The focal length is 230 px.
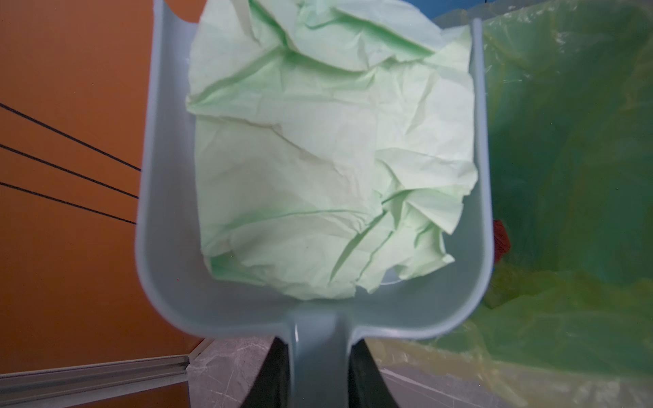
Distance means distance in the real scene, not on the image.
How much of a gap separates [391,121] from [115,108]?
0.920 ft

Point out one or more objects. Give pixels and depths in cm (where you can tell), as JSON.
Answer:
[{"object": "large pale green paper scrap", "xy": [318, 159], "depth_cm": 8.2}, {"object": "grey-blue dustpan", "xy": [169, 247]}]

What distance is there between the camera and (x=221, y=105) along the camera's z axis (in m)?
0.09

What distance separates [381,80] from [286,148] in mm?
44

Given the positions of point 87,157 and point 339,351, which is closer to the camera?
point 339,351

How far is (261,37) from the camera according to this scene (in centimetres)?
8.4

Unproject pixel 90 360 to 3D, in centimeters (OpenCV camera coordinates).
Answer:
(-42.7, 28.1, 42.7)

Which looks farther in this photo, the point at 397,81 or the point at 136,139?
the point at 136,139

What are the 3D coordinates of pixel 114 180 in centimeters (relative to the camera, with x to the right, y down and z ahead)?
(-24.1, -2.1, 26.9)

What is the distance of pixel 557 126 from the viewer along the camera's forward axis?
0.18 metres

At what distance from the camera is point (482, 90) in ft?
0.30

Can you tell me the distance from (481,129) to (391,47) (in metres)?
0.04

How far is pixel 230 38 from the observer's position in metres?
0.09

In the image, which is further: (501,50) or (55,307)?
(55,307)

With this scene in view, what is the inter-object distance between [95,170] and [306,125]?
0.974ft

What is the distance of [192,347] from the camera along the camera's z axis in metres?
0.57

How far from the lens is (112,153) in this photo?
0.828 ft

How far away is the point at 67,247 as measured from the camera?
28.6 centimetres
